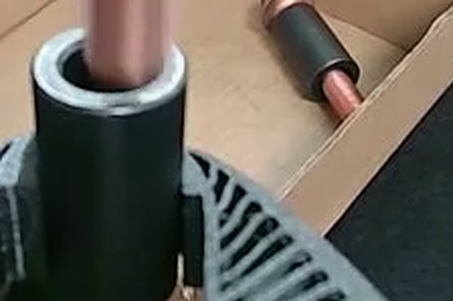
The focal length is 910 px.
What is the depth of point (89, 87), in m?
0.117
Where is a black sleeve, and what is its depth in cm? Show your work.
Pixel: (106, 164)
Opposite edges: (38, 174), (181, 178)
Span in the image = sqrt((181 - 38)**2 + (178 - 174)**2) = 143 px
Physical span ~ 1.8 cm
Depth = focal length * physical span / span in the image = 910 * 1.8 / 143 = 11.5 cm
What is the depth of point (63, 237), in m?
0.119
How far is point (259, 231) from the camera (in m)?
0.110
